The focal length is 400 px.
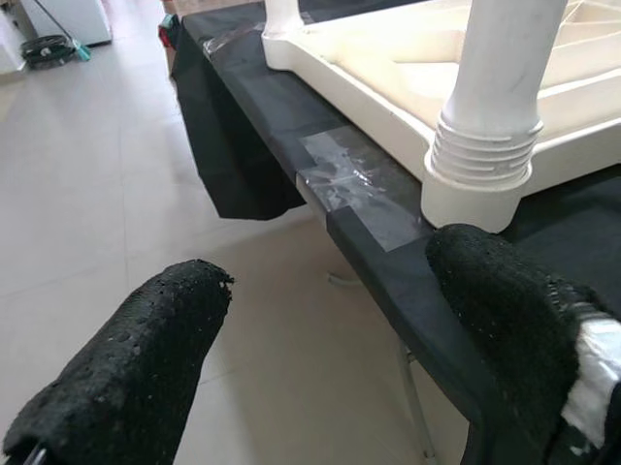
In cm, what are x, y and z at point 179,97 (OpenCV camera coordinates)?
(-29.1, -29.0, 84.3)

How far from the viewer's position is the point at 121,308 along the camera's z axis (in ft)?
0.240

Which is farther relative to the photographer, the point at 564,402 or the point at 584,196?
the point at 584,196

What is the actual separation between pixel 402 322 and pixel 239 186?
833mm

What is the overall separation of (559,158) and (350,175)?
0.131 metres

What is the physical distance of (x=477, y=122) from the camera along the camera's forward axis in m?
0.184

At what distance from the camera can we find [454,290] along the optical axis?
0.092 m

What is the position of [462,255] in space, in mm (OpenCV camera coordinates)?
(33, 5, 89)

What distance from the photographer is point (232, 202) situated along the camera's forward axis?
102.6 cm

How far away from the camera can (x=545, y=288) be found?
0.067 m

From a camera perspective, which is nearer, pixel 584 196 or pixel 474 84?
pixel 474 84

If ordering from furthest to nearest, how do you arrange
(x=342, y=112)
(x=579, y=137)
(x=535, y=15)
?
(x=342, y=112) → (x=579, y=137) → (x=535, y=15)

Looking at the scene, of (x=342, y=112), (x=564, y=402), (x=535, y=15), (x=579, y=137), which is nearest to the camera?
(x=564, y=402)

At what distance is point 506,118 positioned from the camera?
0.591ft

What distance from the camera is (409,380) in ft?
2.702

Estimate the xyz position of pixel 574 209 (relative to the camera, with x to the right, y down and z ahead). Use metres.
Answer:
(0.151, -0.013, 0.229)

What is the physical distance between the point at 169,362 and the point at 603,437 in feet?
0.231

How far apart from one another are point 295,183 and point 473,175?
14.4 centimetres

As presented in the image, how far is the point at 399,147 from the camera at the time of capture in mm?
282

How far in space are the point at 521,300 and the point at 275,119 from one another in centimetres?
33.0

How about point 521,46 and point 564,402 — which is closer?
point 564,402

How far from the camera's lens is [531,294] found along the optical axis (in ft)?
0.221
